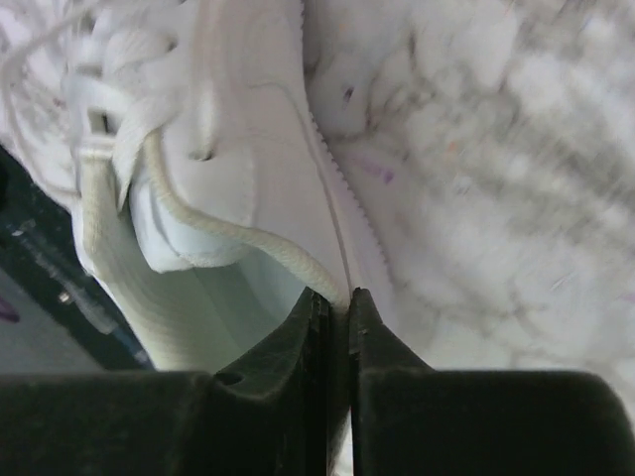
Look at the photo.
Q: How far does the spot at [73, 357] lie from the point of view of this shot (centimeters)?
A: 42.0 centimeters
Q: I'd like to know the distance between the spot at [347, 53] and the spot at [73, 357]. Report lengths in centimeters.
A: 38.8 centimeters
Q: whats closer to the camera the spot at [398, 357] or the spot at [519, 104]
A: The spot at [398, 357]
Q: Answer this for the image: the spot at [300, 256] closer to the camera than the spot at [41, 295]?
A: Yes
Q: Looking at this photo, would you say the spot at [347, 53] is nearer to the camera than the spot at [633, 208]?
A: No
